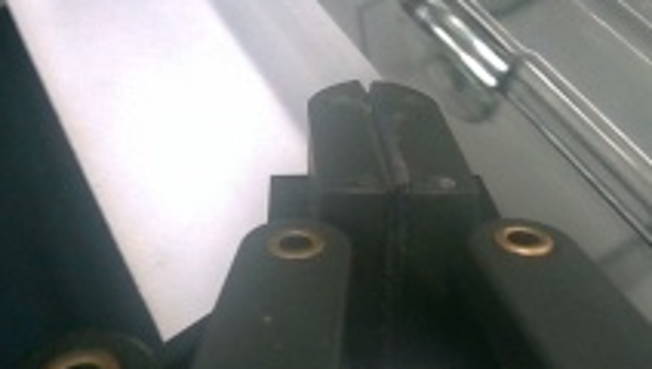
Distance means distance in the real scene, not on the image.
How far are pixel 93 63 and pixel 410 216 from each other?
4.04 inches

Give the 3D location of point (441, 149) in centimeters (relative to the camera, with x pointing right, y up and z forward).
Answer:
(1.5, 0.5, 8.8)

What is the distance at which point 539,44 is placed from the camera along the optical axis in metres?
0.135

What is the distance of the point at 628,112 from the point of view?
12.6cm

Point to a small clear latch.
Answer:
(459, 53)

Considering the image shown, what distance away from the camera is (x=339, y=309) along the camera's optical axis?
0.063 m

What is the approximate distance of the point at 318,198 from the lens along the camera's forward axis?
0.265ft

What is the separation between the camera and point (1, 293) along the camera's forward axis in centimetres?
21.6

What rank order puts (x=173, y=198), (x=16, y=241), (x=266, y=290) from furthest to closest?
(x=16, y=241)
(x=173, y=198)
(x=266, y=290)

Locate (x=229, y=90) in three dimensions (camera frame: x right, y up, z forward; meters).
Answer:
(-0.021, 0.020, 0.144)

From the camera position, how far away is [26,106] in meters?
0.246

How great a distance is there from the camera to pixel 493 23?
13.4 cm

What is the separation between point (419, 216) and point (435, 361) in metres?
0.018

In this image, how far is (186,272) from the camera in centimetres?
12.5

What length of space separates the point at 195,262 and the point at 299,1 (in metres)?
0.066

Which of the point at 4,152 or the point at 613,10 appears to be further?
the point at 4,152

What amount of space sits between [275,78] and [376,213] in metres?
0.072

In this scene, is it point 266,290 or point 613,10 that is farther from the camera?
point 613,10
